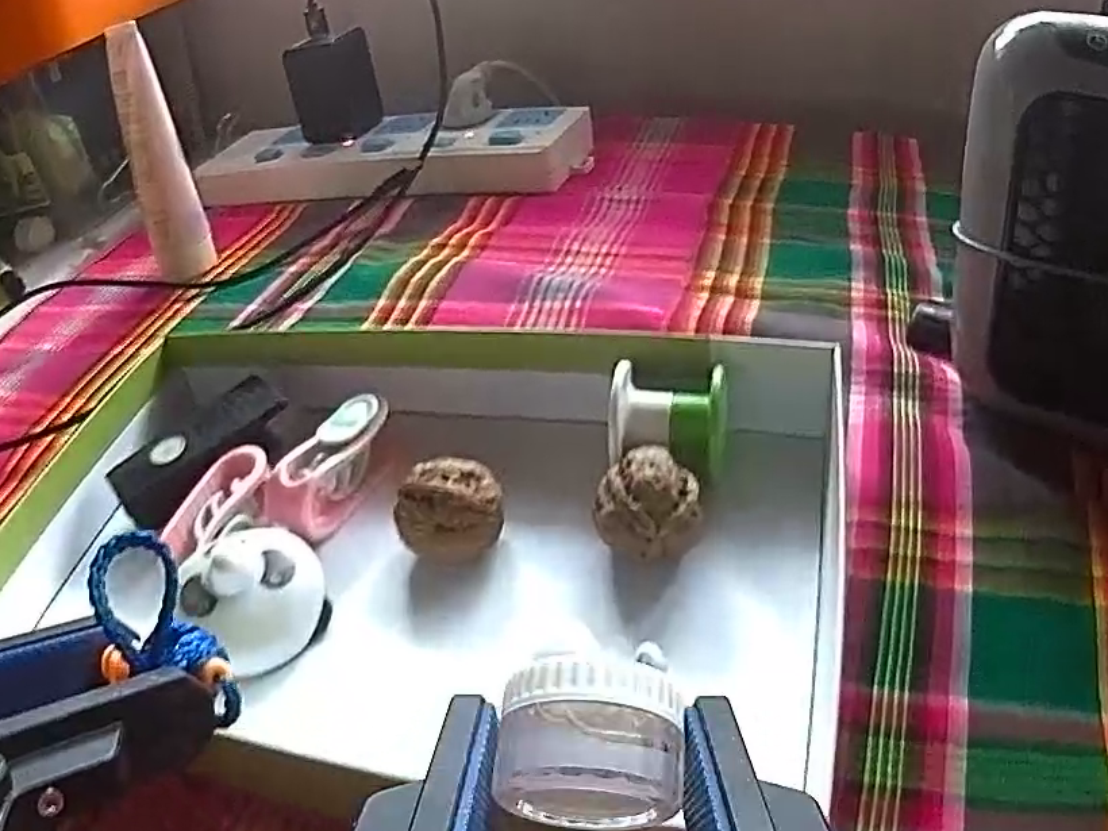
The breadth of the walnut @ (447, 511) is about 3 centimeters.
The estimated depth of the tray @ (747, 620) from the camera is 20 centimeters.
